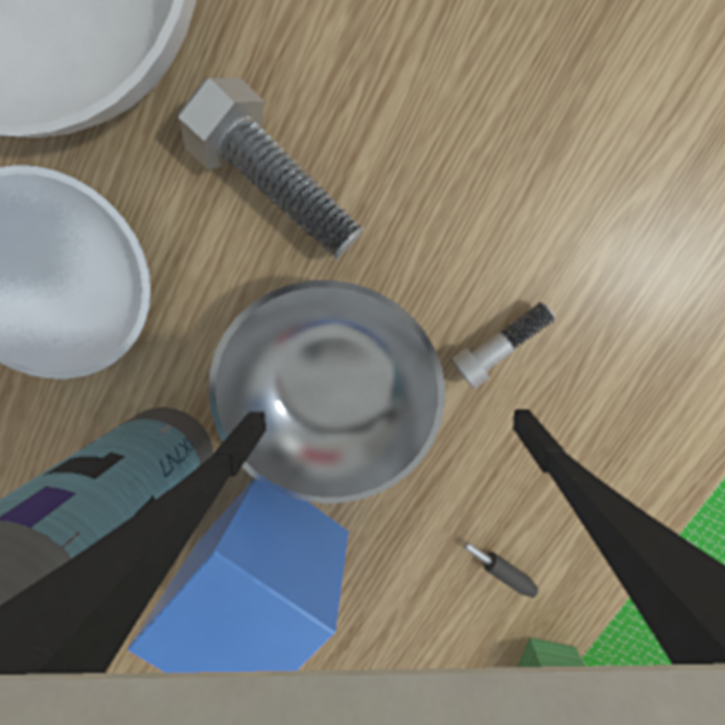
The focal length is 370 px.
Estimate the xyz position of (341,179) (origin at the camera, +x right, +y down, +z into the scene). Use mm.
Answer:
(-9, -85, 169)

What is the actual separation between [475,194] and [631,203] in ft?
0.246

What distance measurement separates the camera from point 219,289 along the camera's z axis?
186mm

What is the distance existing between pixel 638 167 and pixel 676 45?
0.168 feet

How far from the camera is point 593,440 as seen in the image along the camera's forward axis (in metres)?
0.195

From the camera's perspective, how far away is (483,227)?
170mm

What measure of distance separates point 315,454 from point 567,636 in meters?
0.195

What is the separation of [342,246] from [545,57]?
0.123m

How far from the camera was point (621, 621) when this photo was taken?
116.5cm

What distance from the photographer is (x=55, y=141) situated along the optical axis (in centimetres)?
17.3

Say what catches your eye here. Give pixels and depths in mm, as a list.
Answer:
- plug [505,571]: 208 mm
- bottle [48,521]: 126 mm
- bowl [328,390]: 192 mm
- bolt [502,344]: 170 mm
- block [251,590]: 157 mm

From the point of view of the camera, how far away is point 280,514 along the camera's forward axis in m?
0.192

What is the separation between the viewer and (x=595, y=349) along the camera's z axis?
0.598 ft

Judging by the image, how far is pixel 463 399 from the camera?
0.194m

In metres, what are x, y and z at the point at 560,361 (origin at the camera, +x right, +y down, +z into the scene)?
(0.103, -0.001, 0.185)
